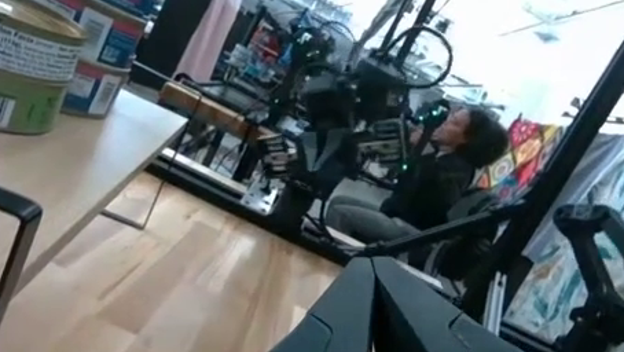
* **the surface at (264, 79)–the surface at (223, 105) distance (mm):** 576
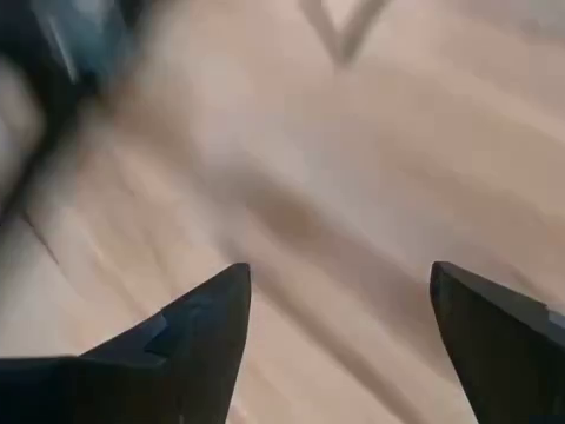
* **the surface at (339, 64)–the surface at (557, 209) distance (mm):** 200
